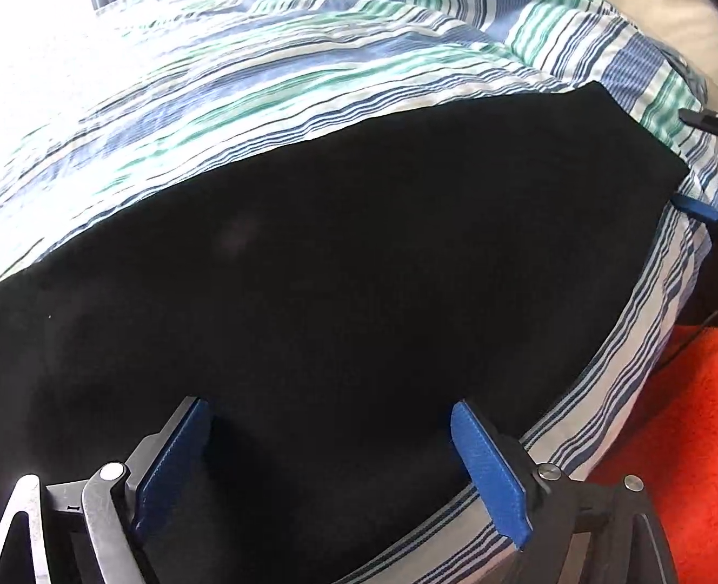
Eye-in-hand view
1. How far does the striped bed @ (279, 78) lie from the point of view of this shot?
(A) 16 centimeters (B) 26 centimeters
(B)
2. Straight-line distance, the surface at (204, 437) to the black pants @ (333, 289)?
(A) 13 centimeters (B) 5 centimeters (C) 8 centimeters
(C)
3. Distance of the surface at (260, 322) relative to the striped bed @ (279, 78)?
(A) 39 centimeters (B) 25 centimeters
(B)
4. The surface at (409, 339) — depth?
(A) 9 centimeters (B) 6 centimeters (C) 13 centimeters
(C)
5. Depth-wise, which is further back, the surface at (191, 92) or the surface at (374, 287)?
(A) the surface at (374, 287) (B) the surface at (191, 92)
(B)
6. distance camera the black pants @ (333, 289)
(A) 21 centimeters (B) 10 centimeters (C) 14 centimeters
(C)
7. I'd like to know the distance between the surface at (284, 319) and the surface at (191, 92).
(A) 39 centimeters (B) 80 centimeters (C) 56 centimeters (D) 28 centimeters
(D)
